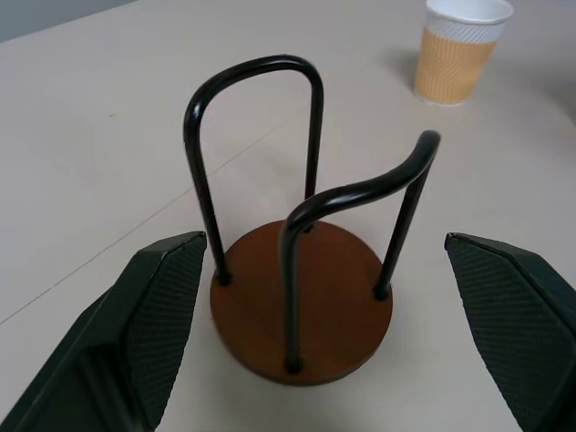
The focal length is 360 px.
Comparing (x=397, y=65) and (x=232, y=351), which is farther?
(x=397, y=65)

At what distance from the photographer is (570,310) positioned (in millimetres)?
62

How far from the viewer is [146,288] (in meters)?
0.07

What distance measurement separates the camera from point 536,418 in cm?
6.6

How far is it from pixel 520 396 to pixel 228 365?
13.4cm

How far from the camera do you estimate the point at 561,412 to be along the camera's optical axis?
61mm

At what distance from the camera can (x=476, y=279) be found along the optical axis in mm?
88

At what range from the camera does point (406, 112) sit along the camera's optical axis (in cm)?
33.7

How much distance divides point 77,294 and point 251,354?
0.12 m

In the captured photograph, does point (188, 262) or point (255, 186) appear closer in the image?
point (188, 262)

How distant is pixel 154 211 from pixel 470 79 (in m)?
0.30

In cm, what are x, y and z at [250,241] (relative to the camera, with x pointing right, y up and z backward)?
(-2.3, -1.5, -22.1)

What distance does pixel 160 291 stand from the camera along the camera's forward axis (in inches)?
2.82

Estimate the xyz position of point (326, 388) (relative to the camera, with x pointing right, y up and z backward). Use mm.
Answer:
(18, -81, -168)

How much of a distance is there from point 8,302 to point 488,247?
256 mm

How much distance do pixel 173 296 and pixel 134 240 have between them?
0.18 m

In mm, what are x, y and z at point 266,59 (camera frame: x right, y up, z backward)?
(-7, 54, -124)

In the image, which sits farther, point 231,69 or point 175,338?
point 231,69

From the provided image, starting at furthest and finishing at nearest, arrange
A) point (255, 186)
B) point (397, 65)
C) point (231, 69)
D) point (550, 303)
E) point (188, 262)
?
point (397, 65), point (255, 186), point (231, 69), point (188, 262), point (550, 303)

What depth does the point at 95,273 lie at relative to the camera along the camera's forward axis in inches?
8.81

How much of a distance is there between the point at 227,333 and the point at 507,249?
13.8cm

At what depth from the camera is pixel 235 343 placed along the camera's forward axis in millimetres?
177

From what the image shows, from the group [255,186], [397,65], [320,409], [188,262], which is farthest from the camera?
[397,65]
